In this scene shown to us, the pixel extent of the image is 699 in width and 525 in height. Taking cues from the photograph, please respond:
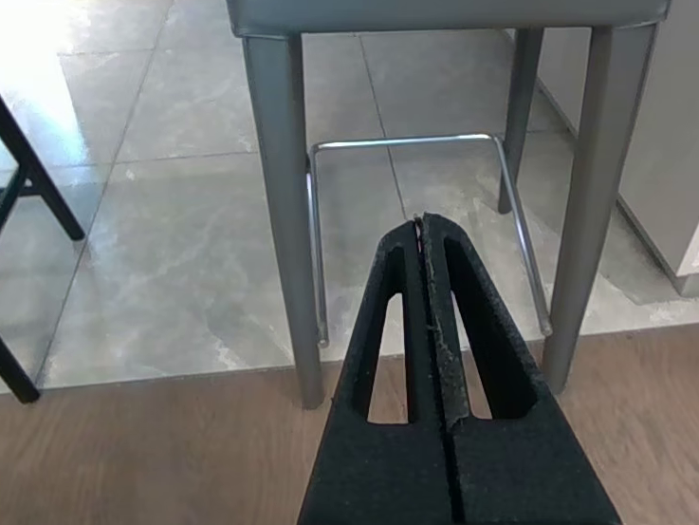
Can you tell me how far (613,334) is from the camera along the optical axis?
978mm

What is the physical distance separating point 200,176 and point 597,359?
894mm

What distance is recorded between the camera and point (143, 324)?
1041mm

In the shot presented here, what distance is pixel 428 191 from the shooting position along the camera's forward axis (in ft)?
4.209

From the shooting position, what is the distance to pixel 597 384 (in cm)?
90.8

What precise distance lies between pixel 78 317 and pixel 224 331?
10.24 inches

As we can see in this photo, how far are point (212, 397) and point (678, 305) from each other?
780 mm

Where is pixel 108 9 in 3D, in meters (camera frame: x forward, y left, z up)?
(2.101, 0.819, 0.865)

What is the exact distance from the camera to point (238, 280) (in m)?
1.105

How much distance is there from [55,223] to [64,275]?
167 mm

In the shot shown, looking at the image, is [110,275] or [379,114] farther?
[379,114]

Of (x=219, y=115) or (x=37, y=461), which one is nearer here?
(x=37, y=461)

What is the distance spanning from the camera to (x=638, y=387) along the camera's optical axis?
90.1cm

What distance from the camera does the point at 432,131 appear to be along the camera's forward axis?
1.465m

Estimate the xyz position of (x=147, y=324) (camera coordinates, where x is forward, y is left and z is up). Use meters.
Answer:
(1.040, 0.339, -0.103)

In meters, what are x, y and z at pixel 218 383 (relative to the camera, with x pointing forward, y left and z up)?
(0.944, 0.199, -0.184)

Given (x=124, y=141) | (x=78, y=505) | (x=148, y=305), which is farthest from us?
(x=124, y=141)

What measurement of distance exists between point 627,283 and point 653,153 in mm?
233

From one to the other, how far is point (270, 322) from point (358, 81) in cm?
88.3

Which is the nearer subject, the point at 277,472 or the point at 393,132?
the point at 277,472

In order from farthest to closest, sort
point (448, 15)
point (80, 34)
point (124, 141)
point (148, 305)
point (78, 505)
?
point (80, 34) → point (124, 141) → point (148, 305) → point (78, 505) → point (448, 15)

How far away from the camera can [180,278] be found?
1.116 m

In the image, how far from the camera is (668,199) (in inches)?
36.65
